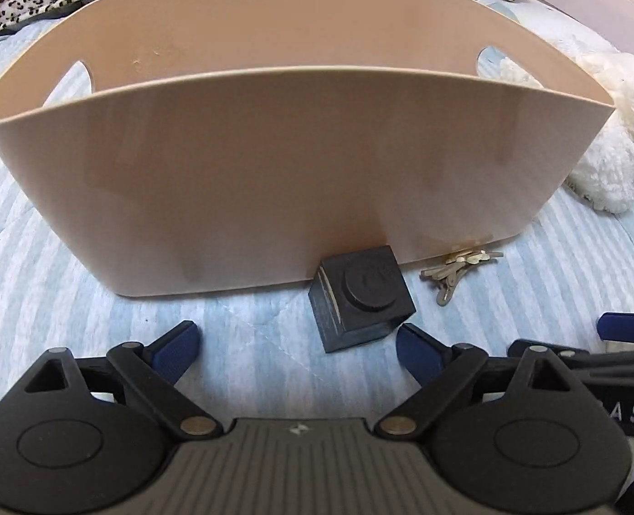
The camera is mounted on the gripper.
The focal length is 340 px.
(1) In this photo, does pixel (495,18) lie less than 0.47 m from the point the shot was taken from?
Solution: yes
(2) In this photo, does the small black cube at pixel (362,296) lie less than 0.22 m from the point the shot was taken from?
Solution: yes
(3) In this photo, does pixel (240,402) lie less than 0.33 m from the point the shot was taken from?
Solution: yes
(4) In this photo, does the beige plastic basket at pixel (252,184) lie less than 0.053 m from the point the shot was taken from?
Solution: no
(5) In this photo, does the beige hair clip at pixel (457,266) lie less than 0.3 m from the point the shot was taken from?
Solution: yes
